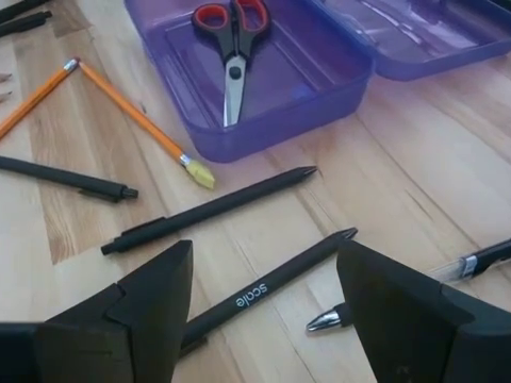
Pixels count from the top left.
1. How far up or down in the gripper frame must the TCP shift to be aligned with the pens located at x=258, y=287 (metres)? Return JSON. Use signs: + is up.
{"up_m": -0.057}
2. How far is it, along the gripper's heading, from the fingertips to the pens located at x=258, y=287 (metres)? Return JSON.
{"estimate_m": 0.061}
